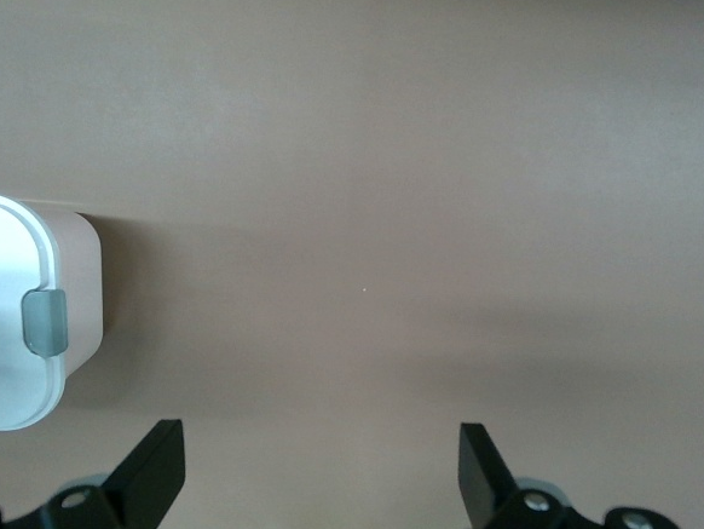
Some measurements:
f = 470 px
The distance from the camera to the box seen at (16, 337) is 44.3 centimeters.
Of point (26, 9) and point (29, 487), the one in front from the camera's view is point (26, 9).
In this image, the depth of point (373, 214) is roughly 58.3 centimeters.
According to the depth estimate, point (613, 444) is 63.4 centimeters from the camera.
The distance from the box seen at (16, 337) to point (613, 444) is 72.7 centimeters.
